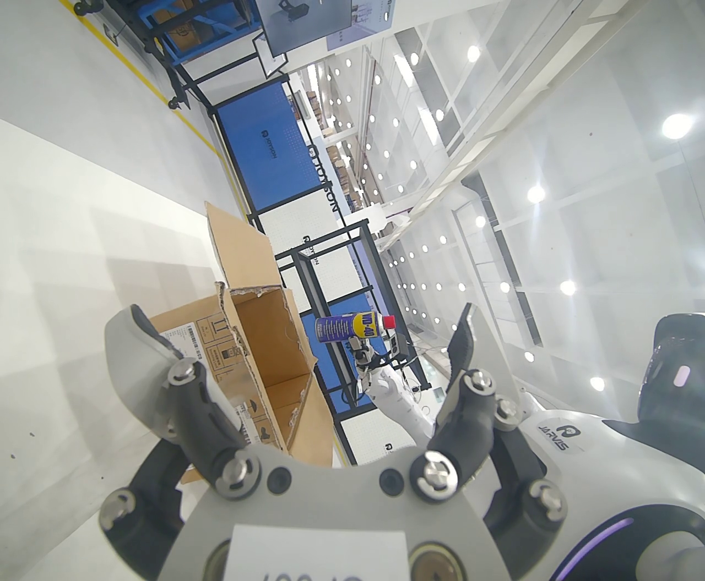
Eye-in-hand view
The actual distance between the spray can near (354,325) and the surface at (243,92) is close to 4009 millimeters.
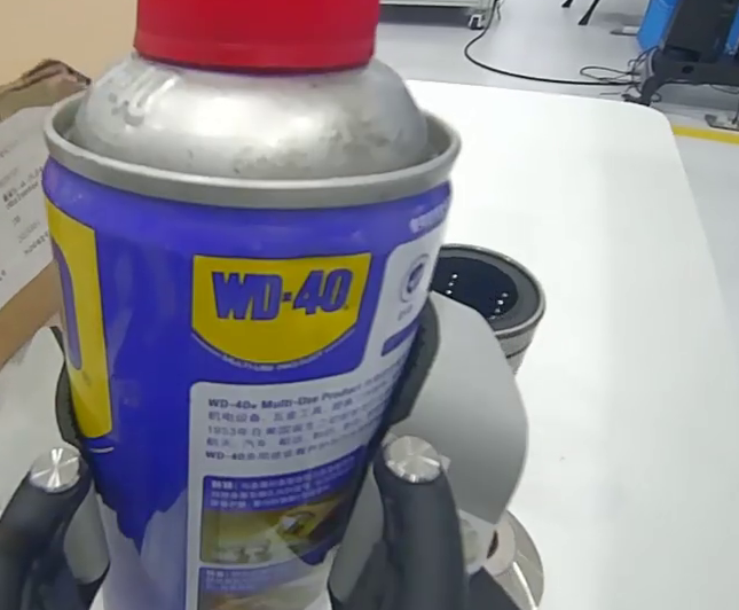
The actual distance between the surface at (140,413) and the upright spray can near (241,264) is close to 31 millimeters.
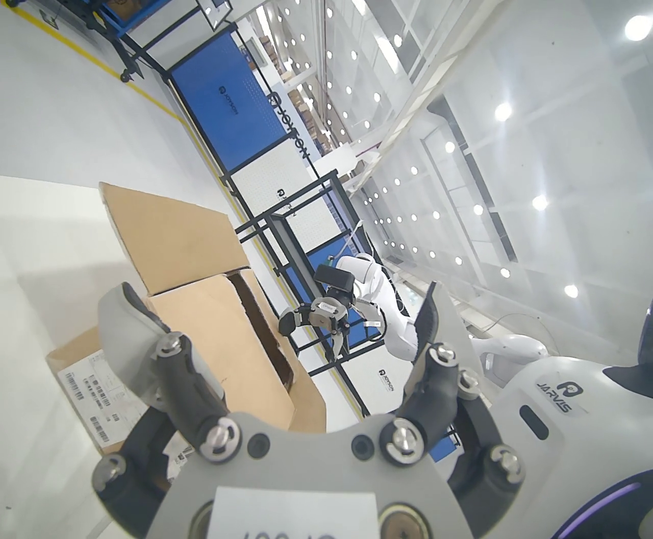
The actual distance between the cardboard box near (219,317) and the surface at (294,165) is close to 3136 millimeters.
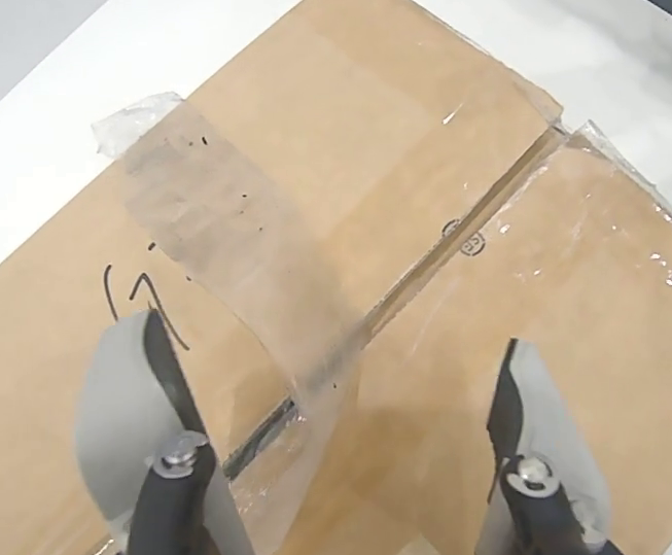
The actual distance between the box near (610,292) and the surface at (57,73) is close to 463 millimeters.
